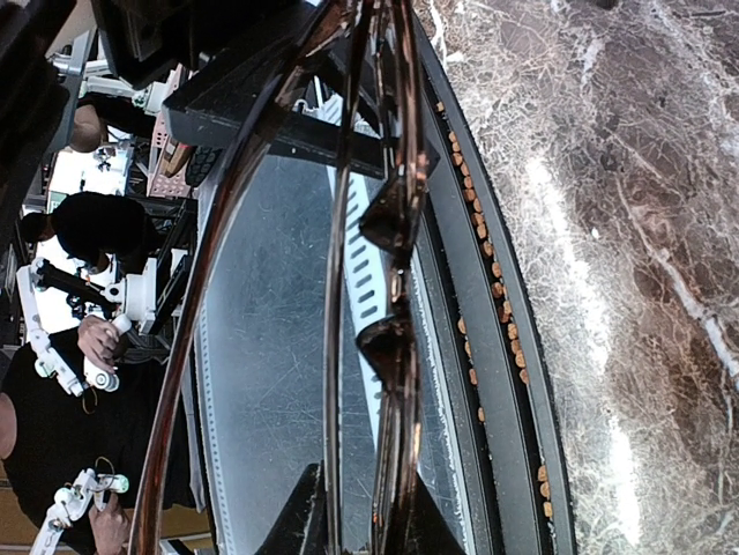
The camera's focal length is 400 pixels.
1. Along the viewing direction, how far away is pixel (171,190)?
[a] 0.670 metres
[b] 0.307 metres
[a]
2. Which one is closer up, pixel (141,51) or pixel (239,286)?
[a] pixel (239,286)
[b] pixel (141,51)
[b]
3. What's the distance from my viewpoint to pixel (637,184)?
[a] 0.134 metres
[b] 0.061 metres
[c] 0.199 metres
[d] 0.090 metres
[a]
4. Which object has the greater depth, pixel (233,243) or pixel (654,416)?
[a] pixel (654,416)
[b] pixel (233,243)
[b]
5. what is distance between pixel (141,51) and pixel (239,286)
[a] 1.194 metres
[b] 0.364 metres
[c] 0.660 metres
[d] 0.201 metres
[b]
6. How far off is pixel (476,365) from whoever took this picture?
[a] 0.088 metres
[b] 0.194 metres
[b]
